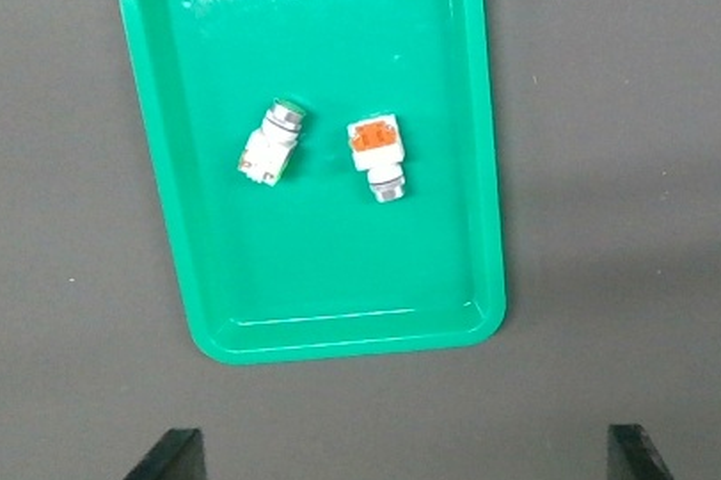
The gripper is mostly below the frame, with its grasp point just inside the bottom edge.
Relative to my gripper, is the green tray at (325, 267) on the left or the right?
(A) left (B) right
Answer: A
